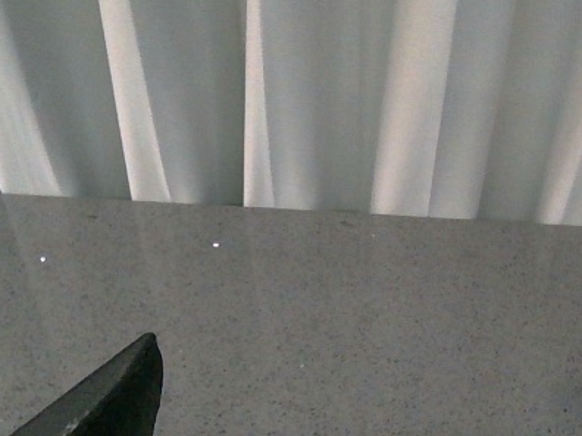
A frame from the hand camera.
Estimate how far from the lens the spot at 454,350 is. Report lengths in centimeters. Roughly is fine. approx. 48 centimeters
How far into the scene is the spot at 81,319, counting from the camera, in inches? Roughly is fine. approx. 21 inches
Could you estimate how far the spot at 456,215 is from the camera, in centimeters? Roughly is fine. approx. 67 centimeters
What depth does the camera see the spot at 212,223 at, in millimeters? approx. 667 millimeters
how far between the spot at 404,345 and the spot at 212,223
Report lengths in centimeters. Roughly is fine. approx. 28 centimeters
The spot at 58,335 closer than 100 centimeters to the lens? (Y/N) Y
